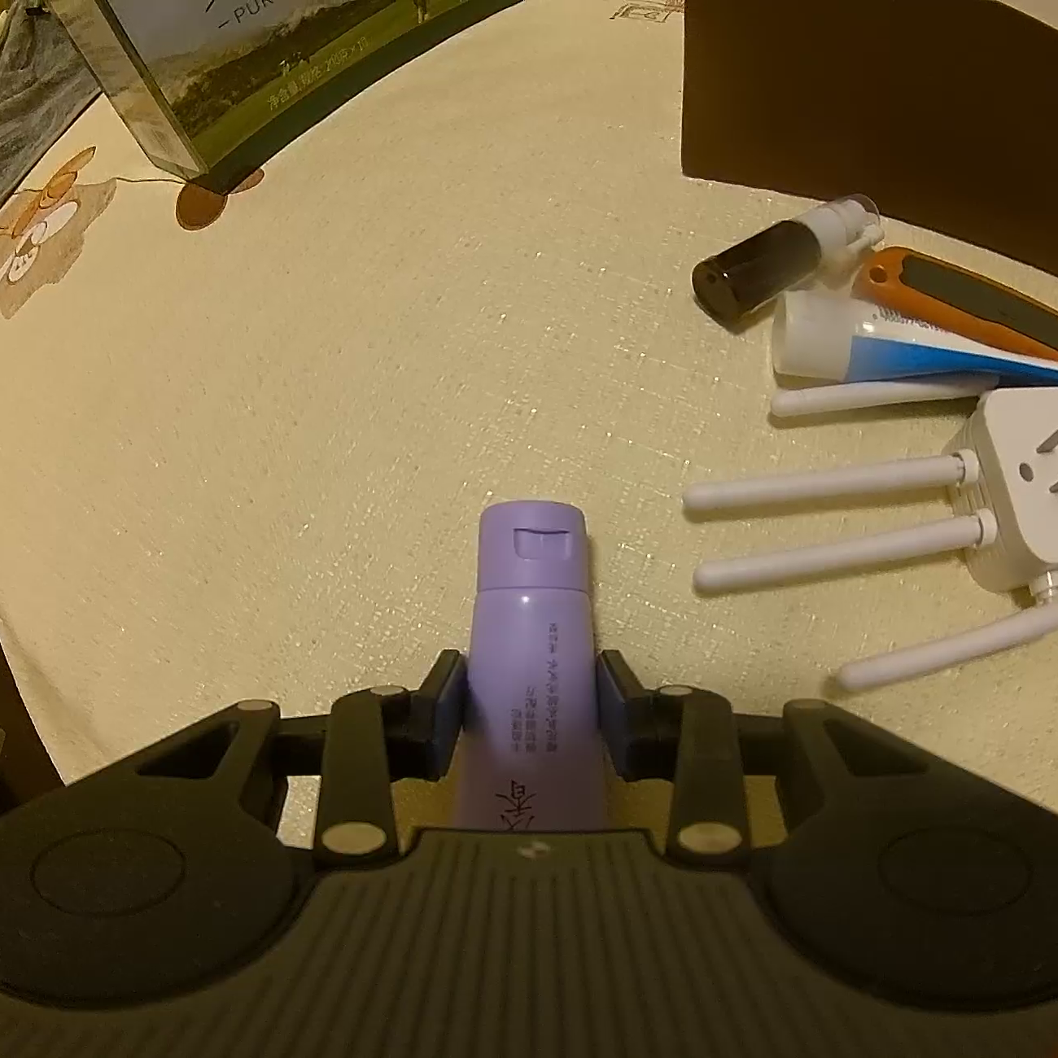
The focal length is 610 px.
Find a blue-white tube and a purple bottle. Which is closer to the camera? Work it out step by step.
Blue-white tube: pixel (824, 336), depth ≈ 16.6 cm
Purple bottle: pixel (531, 758), depth ≈ 12.6 cm
Depths: 12.6 < 16.6
Answer: purple bottle
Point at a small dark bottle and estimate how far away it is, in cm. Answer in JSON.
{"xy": [738, 281], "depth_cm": 18.4}
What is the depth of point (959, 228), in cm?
19.8
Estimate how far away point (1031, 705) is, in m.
0.139
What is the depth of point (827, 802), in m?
0.063
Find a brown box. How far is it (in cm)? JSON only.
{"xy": [982, 126], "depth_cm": 14.6}
